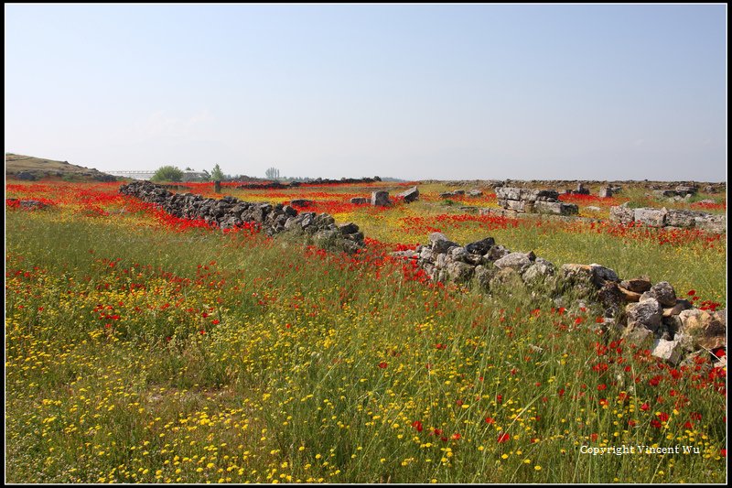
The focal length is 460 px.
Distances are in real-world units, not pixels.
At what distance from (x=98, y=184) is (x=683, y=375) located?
41.6 metres

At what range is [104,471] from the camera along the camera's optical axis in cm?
325

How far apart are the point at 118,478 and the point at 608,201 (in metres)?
27.6

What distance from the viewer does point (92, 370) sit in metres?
4.81

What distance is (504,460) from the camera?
3.29 meters

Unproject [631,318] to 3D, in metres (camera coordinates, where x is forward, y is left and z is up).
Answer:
(5.19, -2.99, -0.83)

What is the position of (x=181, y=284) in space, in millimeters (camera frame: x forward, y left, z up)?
(7566, 3020, -659)

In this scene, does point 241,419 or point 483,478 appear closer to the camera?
point 483,478

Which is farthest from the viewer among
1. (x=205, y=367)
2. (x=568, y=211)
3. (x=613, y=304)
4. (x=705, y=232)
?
(x=568, y=211)

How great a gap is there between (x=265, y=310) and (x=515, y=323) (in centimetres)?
340

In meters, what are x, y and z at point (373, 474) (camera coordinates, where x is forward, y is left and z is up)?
(3.16, -0.05, -1.58)

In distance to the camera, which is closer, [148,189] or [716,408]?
[716,408]

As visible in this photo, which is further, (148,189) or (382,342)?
(148,189)

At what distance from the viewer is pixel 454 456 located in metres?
3.22

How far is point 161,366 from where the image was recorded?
505cm

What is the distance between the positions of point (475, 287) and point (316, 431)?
3538mm

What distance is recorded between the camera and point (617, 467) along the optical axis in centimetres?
325

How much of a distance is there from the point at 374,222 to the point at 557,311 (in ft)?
43.2

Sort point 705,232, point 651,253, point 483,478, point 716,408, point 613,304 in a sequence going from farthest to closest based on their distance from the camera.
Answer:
point 705,232
point 651,253
point 613,304
point 716,408
point 483,478

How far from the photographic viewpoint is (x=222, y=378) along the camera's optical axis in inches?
189

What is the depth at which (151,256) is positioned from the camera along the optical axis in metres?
8.98

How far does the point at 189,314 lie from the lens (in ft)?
20.4

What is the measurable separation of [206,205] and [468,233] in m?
9.76
